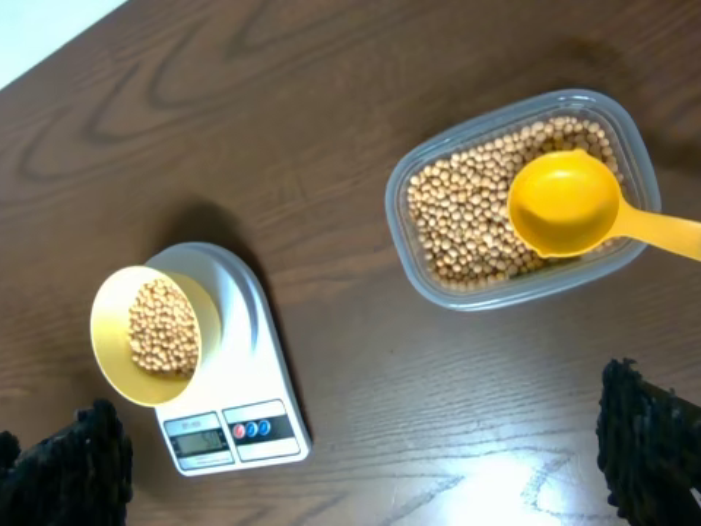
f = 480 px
A string stretched from the spot at <365, 345> to the spot at <270, 399> would measure 9.9 centimeters.
By my estimate, the spot at <365, 345> is 41.6 centimeters from the camera.
The depth of the spot at <272, 177> is 43.5 centimeters.
The camera sees the spot at <50, 446> at a depth of 7.7 centimeters.
Seen from the camera, the spot at <270, 399> lies at a depth of 42.6 centimeters.
Looking through the camera, the spot at <389, 439> is about 41.5 centimeters away.
The 3D distance between the spot at <389, 439> and the spot at <272, 177> comes to 25.6 centimeters.
